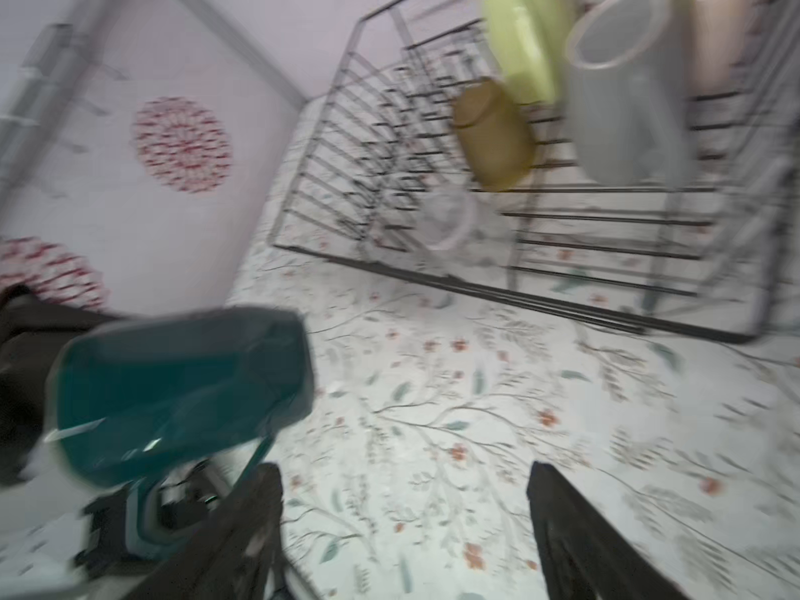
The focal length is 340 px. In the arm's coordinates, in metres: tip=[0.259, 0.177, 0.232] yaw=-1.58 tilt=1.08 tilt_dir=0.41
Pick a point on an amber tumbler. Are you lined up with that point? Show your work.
Amber tumbler: at (494, 132)
Spot straight below the gripper: (580, 477)
Offset right in the image ≈ 0.008 m (as if seen from straight overhead; perspective puts the point's pixel left of the landing spot)
Offset up in the image ≈ 0.253 m
Image right, in the arm's axes = (cos(yaw), sin(yaw)) = (cos(-1.58), sin(-1.58)) = (-0.009, -1.000)
Image up, in the arm's axes = (-sin(yaw), cos(yaw)) = (1.000, -0.009)
Move = offset right × image right + offset up × image up = 0.008 × (-0.009, -1.000) + 0.253 × (1.000, -0.009) = (0.253, -0.010) m
New position = tip + move = (0.259, 0.177) + (0.253, -0.010) = (0.512, 0.167) m
Distance to move = √(0.253² + (-0.010)²) = 0.253 m
Lined up (within 0.02 m)? 0.253 ≥ 0.02, so no
